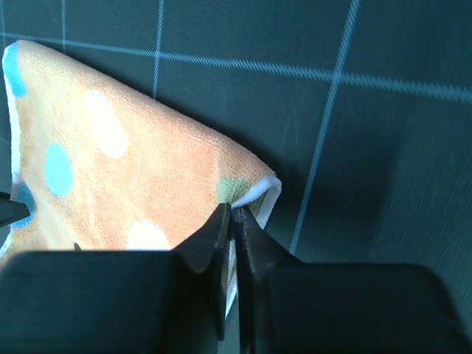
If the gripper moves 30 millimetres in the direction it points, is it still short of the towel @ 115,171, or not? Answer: yes
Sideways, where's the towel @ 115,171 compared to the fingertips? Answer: It comes to 8.4 centimetres left.
